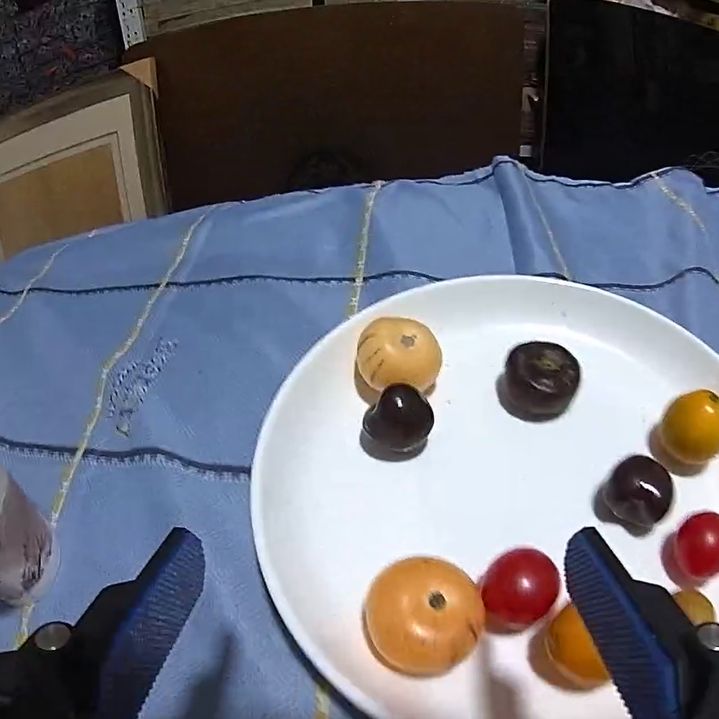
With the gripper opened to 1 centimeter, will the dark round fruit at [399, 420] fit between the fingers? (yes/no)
no
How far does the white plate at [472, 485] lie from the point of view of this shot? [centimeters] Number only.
22.6
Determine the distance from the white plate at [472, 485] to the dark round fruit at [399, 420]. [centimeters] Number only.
4.6
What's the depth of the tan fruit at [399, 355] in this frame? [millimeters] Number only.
237
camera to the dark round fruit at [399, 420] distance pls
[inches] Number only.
8.6
